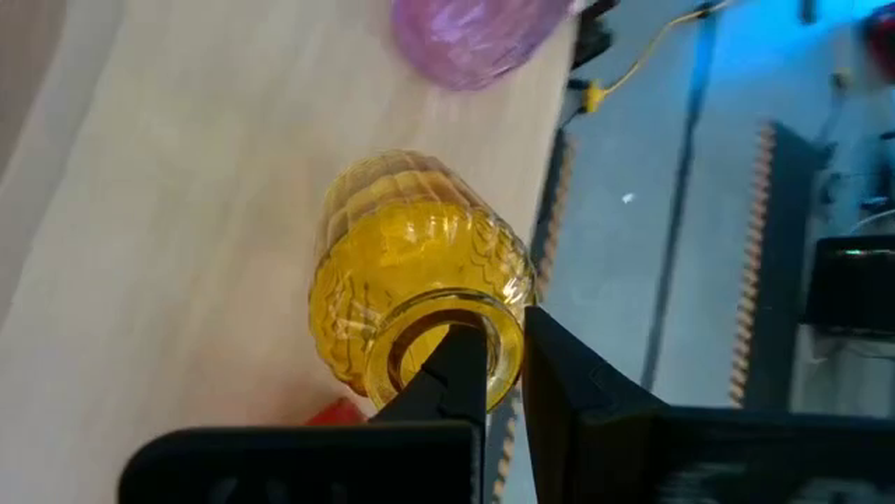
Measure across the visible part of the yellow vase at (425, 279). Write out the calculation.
Real size ~ 5.5 cm
Edges: (315, 277), (533, 282)
Size in pixels = sqrt((533 - 315)**2 + (282 - 277)**2) = 218 px
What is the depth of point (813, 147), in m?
2.350
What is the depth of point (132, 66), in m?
0.165
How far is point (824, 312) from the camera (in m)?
2.249
